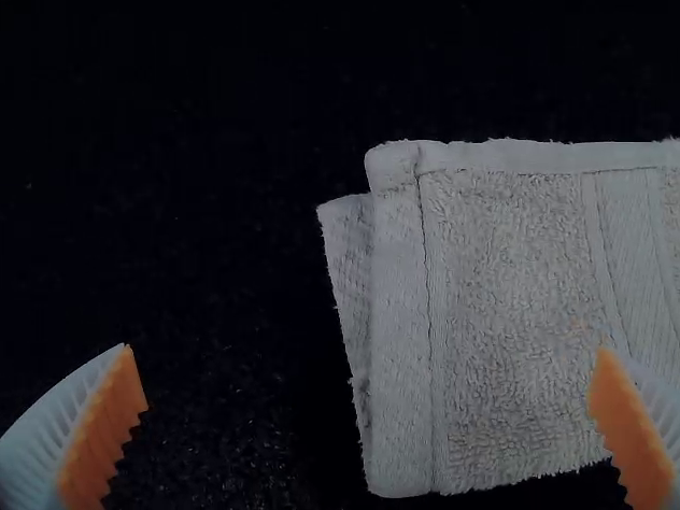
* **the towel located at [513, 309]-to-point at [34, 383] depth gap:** 5.1 cm
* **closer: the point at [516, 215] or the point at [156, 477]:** the point at [516, 215]
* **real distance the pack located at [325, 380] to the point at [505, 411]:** no pack in view
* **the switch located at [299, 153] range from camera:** no switch in view
